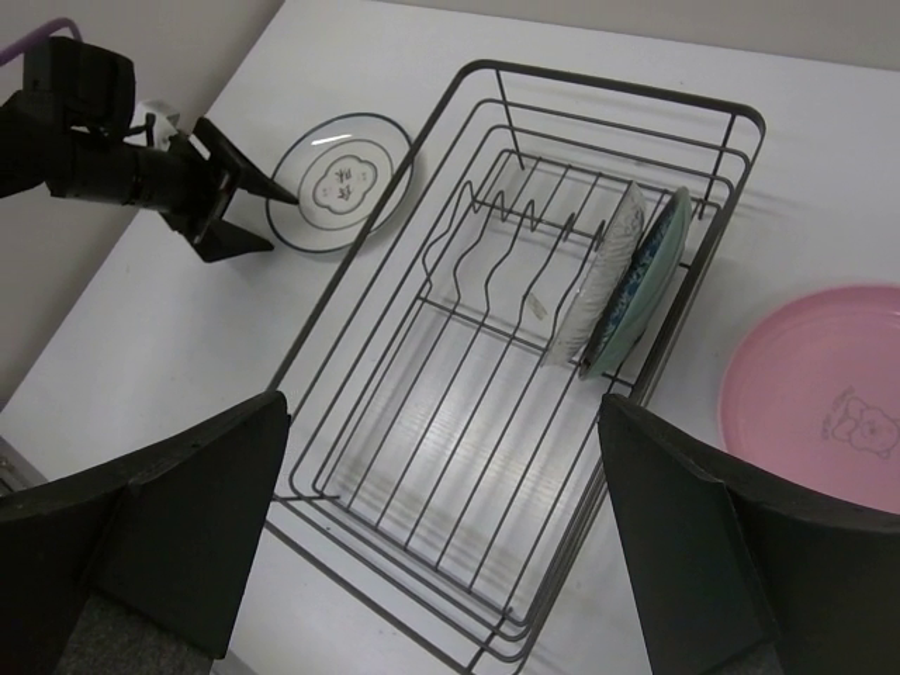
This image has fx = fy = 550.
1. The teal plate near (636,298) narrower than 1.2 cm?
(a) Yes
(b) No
b
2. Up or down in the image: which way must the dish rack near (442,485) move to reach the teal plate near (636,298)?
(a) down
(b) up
b
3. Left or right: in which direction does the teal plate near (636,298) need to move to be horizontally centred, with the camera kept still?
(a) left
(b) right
a
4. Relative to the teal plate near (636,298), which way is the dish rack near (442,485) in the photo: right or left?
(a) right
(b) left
b
